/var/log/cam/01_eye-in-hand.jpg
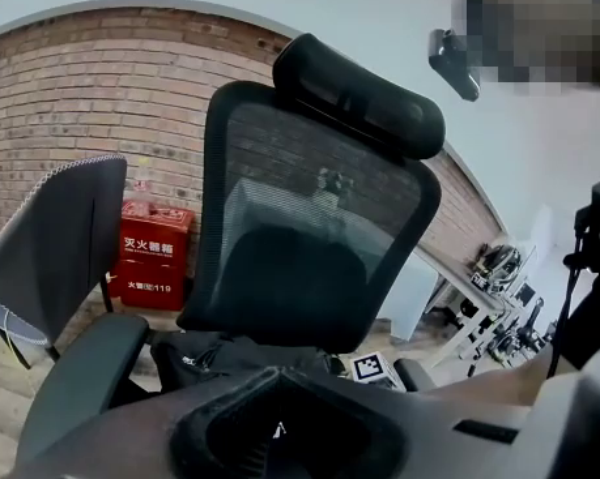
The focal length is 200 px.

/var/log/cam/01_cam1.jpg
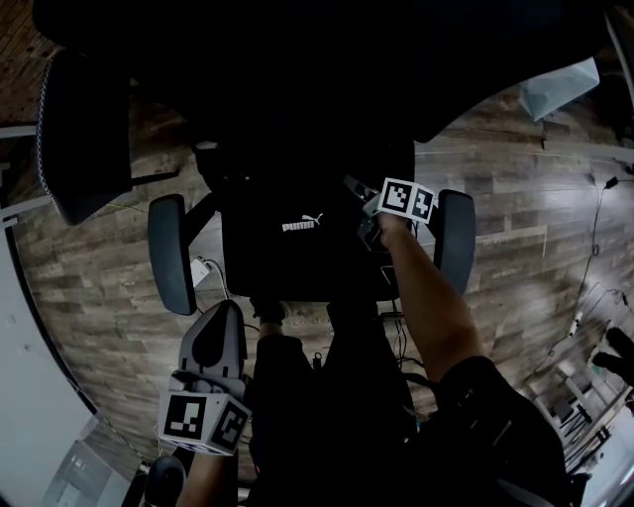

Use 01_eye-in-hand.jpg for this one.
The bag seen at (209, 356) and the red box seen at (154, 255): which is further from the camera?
the red box
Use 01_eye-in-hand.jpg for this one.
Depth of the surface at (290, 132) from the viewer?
roughly 34.9 cm
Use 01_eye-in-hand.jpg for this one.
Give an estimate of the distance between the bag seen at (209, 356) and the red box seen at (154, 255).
roughly 62.4 cm
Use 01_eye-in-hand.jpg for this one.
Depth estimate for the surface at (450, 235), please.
roughly 164.6 cm
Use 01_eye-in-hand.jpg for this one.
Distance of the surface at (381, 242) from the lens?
roughly 43.2 cm
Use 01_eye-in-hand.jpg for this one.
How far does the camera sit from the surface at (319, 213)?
roughly 39.2 cm
